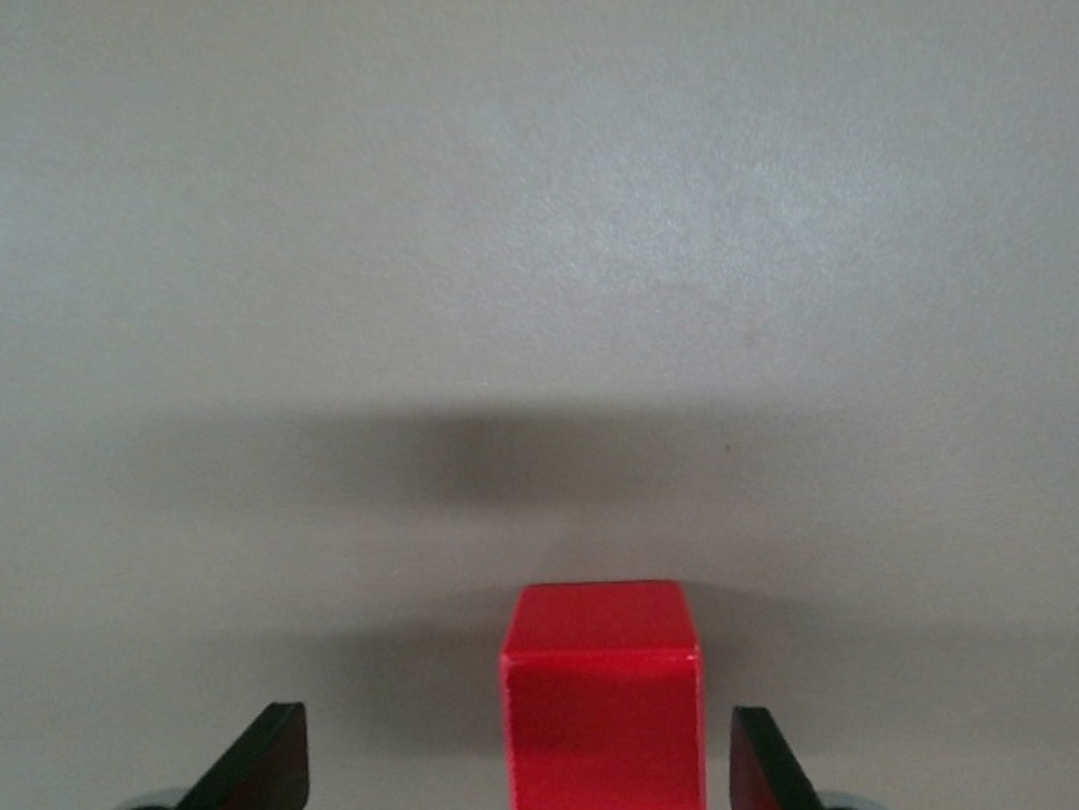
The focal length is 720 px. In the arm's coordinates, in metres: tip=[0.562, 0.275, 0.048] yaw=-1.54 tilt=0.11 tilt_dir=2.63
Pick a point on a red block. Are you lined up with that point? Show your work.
Red block: at (604, 719)
Going straight down, the gripper lands at: (523, 713)
Offset right in the image ~ 0.019 m
Offset up in the image ~ -0.002 m
Image right, in the arm's axes = (cos(yaw), sin(yaw)) = (cos(-1.54), sin(-1.54)) = (0.031, -1.000)
Image up, in the arm's axes = (-sin(yaw), cos(yaw)) = (1.000, 0.031)
Move = offset right * image right + offset up * image up = 0.019 * (0.031, -1.000) + (-0.002) * (1.000, 0.031) = (-0.001, -0.019) m
New position = tip + move = (0.562, 0.275) + (-0.001, -0.019) = (0.561, 0.256) m
Distance to move = sqrt((-0.001)**2 + (-0.019)**2) = 0.019 m
Lined up (within 0.02 m)? 0.019 < 0.02, so yes
